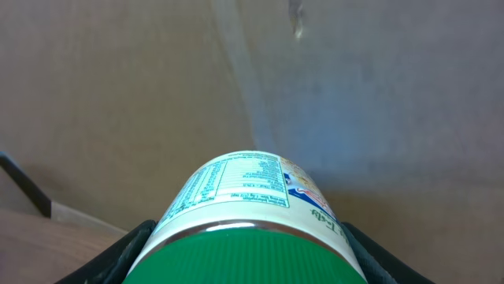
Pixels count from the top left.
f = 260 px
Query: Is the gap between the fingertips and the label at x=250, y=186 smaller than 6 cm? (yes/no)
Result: yes
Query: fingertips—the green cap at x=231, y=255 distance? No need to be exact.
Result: The green cap at x=231, y=255 is 4 cm away.
